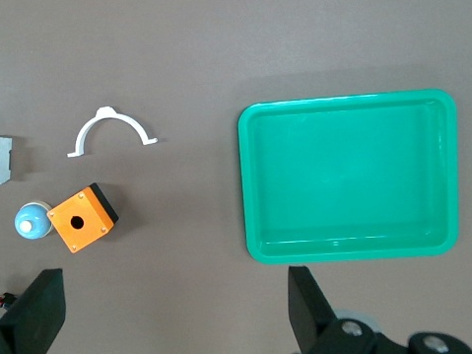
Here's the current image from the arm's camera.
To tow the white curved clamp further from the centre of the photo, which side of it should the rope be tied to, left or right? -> Left.
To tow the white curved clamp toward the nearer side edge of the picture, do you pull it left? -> Yes.
